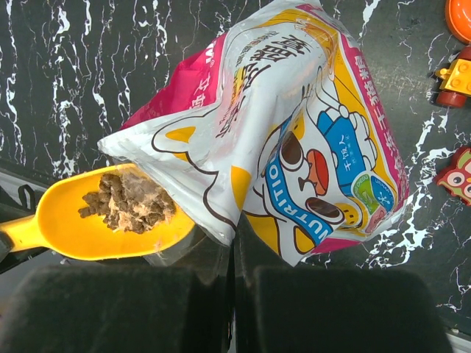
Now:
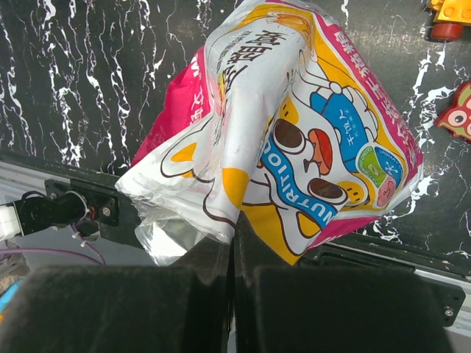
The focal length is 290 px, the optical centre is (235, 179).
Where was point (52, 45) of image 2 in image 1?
[60, 58]
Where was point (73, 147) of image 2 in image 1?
[67, 161]
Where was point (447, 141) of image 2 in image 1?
[444, 199]
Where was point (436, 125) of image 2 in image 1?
[435, 182]
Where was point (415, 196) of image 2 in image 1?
[410, 247]
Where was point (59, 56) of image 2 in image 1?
[66, 68]
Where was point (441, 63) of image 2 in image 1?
[443, 126]
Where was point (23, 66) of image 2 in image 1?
[26, 74]
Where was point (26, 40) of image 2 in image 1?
[34, 49]
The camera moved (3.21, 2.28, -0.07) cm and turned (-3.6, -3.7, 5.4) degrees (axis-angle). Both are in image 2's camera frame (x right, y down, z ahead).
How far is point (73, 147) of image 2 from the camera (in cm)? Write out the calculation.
Match in image 1: (67, 161)
Lens distortion: small
With the camera's turn undone = (67, 161) rotated by (3.6, 3.7, -5.4) degrees = (89, 158)
Shift in x = 89 − 73 = 16 px
Pixels from centre = 89 − 235 = -146 px
Depth = (focal length × move right − pixels from centre × move ahead) / shift = (290 × 3.21 − (-146) × (-0.07)) / 16 = (930.9 − 10.22) / 16 = 920.68 / 16 = 57.5 cm
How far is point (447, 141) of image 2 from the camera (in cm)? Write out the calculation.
Match in image 1: (444, 199)
Lens distortion: small
With the camera's turn undone = (444, 199) rotated by (3.6, 3.7, -5.4) degrees = (474, 160)
Shift in x = 474 − 447 = 27 px
Pixels from centre = 474 − 235 = 239 px
Depth = (focal length × move right − pixels from centre × move ahead) / shift = (290 × 3.21 − 239 × (-0.07)) / 27 = (930.9 − (-16.73)) / 27 = 947.63 / 27 = 35.1 cm
